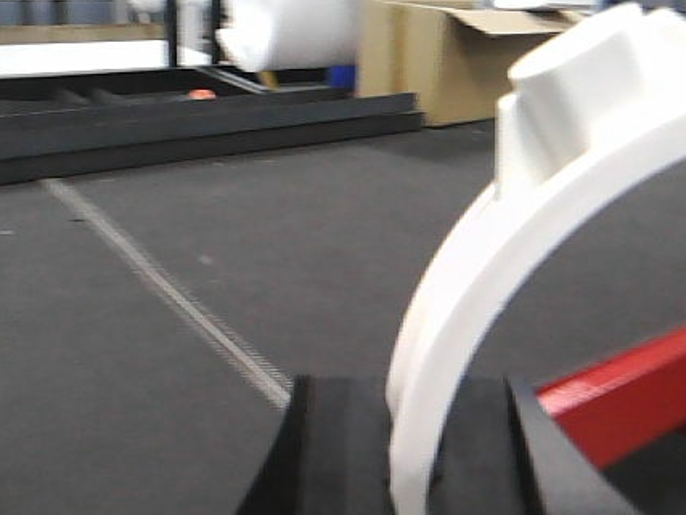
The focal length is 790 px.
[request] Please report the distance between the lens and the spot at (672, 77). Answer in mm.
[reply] 100 millimeters
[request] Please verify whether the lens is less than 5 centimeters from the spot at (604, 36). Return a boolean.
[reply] False
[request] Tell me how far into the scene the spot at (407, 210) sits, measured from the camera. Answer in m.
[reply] 1.115 meters
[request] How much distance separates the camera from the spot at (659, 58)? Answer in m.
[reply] 0.102 meters
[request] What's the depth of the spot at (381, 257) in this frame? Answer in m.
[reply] 0.984 meters
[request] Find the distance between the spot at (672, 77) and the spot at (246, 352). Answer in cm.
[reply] 73.0 centimeters
